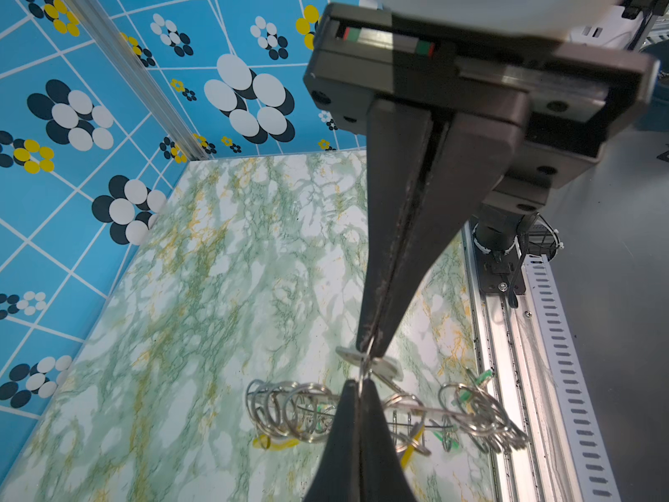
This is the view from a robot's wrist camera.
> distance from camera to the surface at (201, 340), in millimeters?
about 529 mm
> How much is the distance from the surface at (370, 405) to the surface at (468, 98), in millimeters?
about 86 mm
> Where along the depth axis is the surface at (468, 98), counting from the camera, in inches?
about 2.9 in
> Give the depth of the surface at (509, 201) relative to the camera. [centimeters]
about 11.8 cm
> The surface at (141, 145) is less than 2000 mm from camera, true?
yes
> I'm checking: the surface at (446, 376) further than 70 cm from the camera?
no
